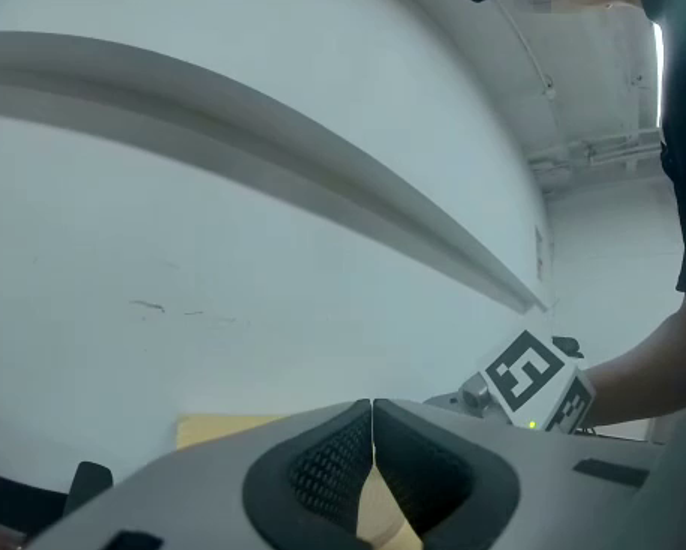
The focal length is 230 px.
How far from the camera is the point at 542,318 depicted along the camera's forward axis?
6.325ft

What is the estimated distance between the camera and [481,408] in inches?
6.54

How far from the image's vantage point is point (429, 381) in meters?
0.908

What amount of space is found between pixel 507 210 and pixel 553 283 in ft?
5.637

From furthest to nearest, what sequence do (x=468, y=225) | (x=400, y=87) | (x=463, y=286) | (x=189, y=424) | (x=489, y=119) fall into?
(x=489, y=119)
(x=463, y=286)
(x=468, y=225)
(x=400, y=87)
(x=189, y=424)

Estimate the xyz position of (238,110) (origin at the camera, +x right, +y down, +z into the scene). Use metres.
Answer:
(-0.262, -0.409, 0.479)

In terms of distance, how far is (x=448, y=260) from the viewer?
1.045 m

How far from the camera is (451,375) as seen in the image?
101.1 cm

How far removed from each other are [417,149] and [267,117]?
49.6cm

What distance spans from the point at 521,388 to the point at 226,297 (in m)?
0.574

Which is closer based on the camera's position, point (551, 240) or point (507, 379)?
point (507, 379)

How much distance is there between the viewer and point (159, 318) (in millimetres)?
431

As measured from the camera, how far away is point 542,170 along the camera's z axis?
1.928 m

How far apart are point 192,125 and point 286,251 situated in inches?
16.57

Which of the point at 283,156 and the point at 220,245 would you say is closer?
the point at 220,245

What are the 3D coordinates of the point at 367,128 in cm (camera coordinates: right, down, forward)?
(6.4, -42.5, 59.4)

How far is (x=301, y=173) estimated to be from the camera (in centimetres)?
65.0

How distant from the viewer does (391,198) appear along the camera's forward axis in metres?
0.777

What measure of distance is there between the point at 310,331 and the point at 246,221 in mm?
346

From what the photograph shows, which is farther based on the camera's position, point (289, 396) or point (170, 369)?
point (289, 396)

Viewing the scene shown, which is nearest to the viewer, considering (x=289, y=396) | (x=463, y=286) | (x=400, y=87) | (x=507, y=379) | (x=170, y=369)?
(x=507, y=379)

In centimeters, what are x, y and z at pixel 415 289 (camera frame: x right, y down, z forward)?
(29.6, 5.9, 89.1)

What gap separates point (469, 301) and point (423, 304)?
43.3 centimetres
